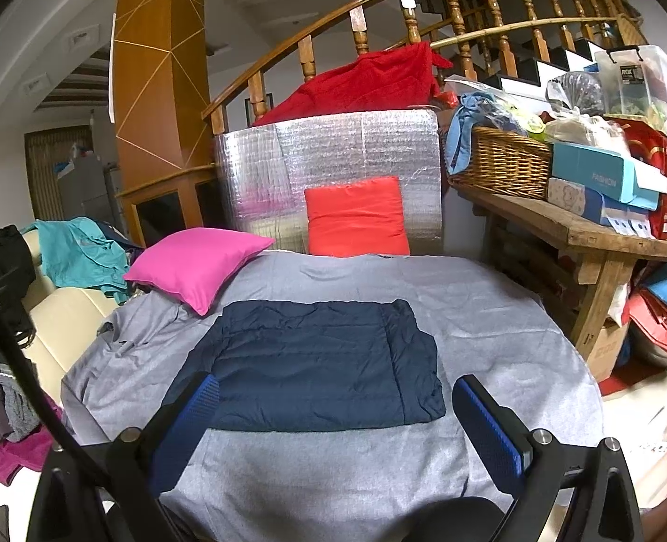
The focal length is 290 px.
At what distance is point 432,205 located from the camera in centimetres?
120.1

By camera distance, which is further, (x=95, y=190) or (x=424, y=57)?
(x=95, y=190)

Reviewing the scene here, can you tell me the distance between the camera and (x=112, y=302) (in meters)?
0.76

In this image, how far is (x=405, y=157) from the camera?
113.5 cm

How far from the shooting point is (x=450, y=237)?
50.24 inches

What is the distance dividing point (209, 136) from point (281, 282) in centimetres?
91.5

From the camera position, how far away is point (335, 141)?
1.15 meters

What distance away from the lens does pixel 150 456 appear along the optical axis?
0.177ft

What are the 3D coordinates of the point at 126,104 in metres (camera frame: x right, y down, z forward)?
(-0.937, -0.784, 0.902)

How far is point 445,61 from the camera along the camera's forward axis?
0.98 metres

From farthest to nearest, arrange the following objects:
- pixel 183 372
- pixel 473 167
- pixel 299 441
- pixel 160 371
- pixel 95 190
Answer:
pixel 95 190 → pixel 473 167 → pixel 160 371 → pixel 183 372 → pixel 299 441

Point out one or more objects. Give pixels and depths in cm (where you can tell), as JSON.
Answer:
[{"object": "desk", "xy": [586, 231]}, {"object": "teal box", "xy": [603, 176]}, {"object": "pink pillow", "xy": [196, 263], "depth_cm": 78.8}, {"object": "navy jacket", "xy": [314, 365], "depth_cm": 45.4}]

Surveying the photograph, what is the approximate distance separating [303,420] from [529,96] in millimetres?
1595

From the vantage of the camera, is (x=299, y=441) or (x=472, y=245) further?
(x=472, y=245)

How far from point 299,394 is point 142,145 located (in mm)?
1238

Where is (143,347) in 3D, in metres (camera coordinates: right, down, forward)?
(-0.537, 0.208, 0.663)

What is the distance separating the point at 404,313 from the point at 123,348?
0.76 m

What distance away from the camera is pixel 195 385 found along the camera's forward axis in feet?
0.29
